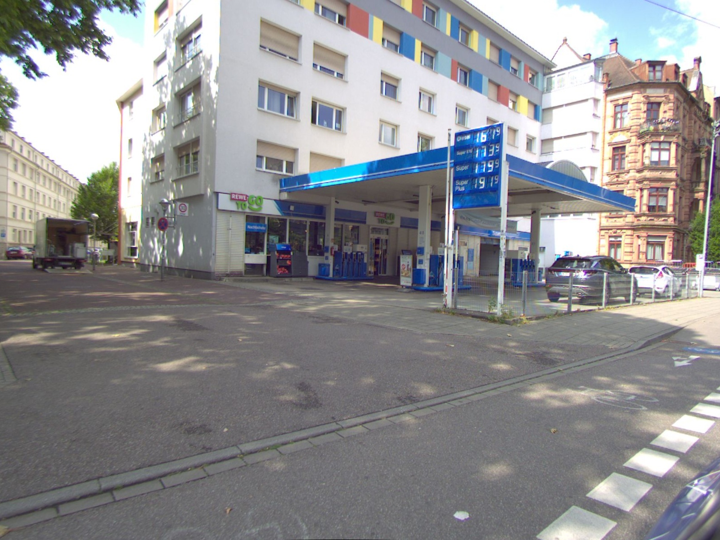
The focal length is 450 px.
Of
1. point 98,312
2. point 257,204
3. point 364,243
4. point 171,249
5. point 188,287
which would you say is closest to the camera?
point 98,312

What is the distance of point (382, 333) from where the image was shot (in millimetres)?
8067

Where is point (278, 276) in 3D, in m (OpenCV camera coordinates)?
(-3.93, 0.29, 21.37)

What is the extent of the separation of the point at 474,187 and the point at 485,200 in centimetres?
42

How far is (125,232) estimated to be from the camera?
33.8 meters

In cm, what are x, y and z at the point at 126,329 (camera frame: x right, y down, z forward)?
(-398, 97, 744)

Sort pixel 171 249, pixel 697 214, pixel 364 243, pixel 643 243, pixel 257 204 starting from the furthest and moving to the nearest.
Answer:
pixel 697 214 > pixel 643 243 > pixel 364 243 > pixel 171 249 > pixel 257 204

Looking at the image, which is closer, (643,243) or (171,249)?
(171,249)

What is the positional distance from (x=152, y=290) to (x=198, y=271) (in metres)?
5.74

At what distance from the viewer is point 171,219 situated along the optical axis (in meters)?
23.6

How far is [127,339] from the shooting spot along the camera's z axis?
6.65m

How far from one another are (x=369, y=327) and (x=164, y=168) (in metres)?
20.2

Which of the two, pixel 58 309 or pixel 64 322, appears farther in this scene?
pixel 58 309

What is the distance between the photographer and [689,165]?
40.7 m

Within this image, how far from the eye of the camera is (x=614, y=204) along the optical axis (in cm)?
2408

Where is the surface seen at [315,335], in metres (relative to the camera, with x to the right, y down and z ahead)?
(-0.77, 1.08, 7.68)

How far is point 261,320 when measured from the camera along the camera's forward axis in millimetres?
9057

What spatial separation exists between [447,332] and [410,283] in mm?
9968

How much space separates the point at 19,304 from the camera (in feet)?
33.4

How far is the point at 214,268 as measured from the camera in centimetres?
2013

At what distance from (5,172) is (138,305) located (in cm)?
6024

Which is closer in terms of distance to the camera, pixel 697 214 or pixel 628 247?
pixel 628 247

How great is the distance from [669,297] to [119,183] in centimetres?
3586
